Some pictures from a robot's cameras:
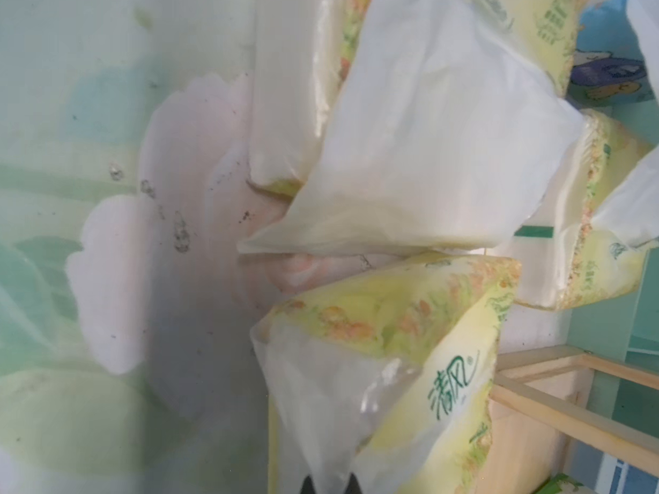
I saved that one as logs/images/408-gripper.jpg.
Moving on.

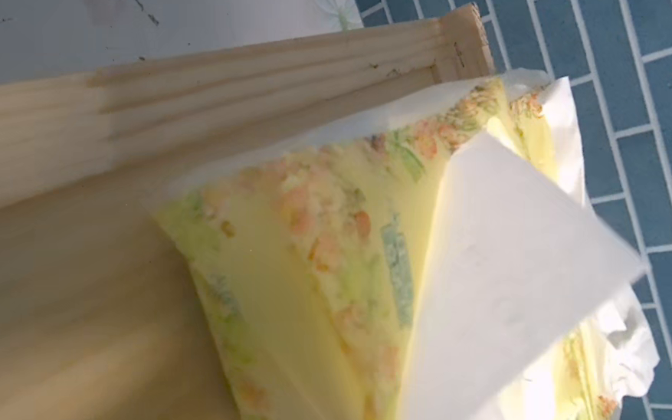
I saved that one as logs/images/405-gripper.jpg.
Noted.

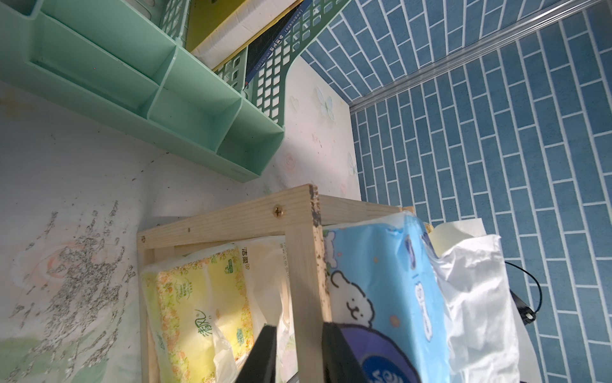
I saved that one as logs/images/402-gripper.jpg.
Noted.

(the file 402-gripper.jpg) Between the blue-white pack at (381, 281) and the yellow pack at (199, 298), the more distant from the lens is the yellow pack.
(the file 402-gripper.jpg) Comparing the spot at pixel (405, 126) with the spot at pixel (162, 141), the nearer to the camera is the spot at pixel (162, 141).
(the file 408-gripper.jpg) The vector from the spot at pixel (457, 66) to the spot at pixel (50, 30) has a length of 103 mm.
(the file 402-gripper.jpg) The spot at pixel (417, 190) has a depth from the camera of 770 mm.
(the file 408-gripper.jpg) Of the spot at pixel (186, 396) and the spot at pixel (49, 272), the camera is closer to the spot at pixel (49, 272).
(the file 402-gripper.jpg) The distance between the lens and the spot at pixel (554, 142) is 583 mm.
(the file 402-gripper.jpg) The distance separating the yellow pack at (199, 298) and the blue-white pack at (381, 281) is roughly 188 mm.
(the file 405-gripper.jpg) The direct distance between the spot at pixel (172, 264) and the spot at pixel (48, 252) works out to 25 mm.
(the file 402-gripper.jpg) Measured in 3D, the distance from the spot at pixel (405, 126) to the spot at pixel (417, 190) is 226 mm.
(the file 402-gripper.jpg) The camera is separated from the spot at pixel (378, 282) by 88 mm.
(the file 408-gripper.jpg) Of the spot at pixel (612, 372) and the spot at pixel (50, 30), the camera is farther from the spot at pixel (612, 372).
